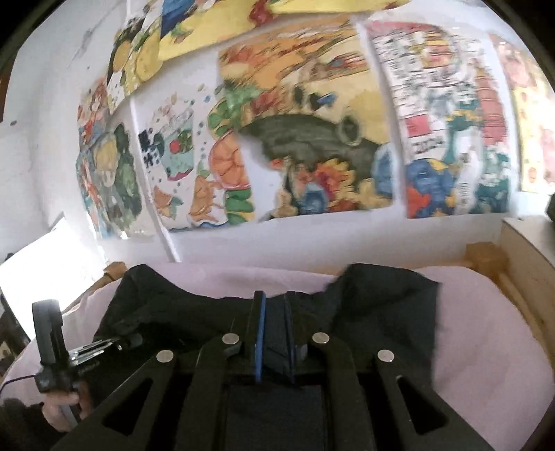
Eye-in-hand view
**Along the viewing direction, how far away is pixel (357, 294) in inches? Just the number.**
8.8

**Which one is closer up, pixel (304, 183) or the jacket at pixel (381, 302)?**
jacket at pixel (381, 302)

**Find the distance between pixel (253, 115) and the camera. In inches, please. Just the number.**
13.1

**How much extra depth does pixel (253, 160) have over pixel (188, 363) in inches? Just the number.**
12.3

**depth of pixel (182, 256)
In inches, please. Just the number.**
20.6

